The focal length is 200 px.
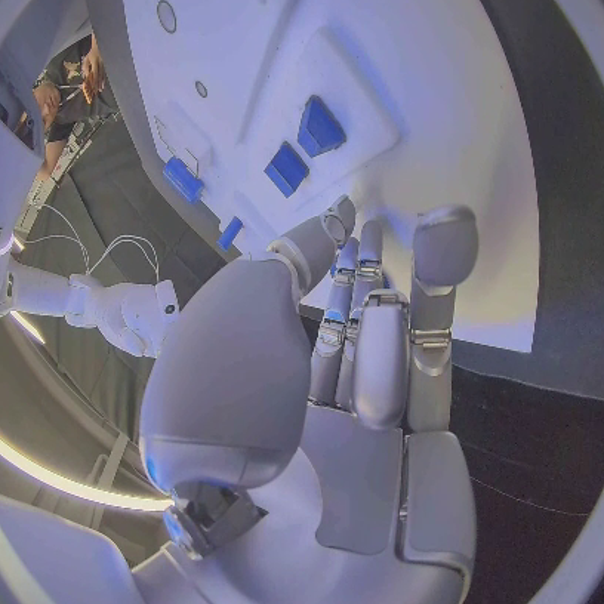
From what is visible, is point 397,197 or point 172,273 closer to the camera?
point 397,197

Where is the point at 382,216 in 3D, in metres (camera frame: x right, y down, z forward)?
(0.053, -0.044, 0.121)

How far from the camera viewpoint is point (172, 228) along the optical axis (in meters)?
1.020

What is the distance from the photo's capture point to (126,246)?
862mm

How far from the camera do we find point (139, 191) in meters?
0.899

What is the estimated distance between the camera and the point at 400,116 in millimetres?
67

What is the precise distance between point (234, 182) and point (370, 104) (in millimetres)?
176

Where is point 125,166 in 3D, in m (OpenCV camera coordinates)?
(-1.084, -0.653, 0.829)

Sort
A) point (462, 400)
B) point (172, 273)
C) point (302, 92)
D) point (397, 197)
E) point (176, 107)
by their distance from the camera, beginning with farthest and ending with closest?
point (172, 273) → point (462, 400) → point (176, 107) → point (397, 197) → point (302, 92)

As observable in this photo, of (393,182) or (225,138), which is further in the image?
(225,138)

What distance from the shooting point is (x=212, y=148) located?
0.171 meters

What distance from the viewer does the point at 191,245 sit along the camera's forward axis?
3.528 feet

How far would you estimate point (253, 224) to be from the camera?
0.231m

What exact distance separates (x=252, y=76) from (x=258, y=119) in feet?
0.107

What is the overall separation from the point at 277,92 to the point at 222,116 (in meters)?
0.060

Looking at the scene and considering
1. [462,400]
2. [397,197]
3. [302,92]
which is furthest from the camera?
[462,400]

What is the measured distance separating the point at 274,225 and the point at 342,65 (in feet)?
0.578

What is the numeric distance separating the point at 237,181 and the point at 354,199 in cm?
13.6

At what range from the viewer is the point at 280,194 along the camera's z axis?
164 millimetres

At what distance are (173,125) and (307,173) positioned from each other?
156mm

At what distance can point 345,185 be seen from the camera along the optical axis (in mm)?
120

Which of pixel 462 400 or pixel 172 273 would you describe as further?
pixel 172 273

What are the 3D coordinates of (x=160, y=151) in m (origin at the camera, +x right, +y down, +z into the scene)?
(-0.256, -0.216, 0.269)
